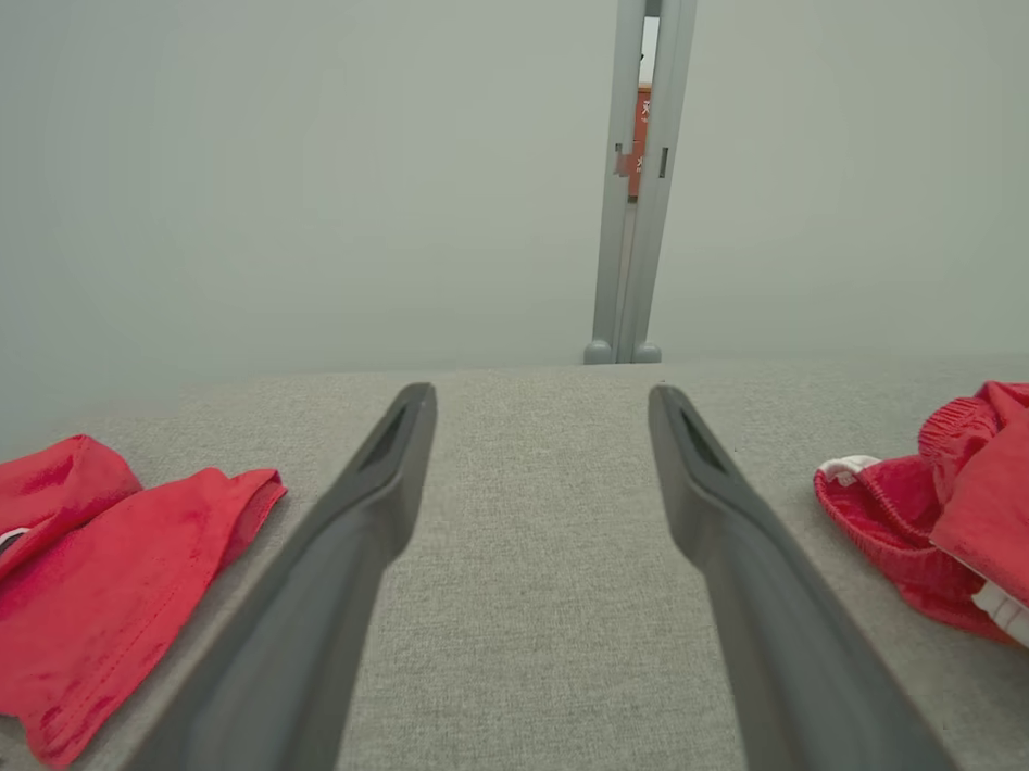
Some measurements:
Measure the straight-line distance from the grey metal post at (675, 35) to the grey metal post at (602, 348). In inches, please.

15.1

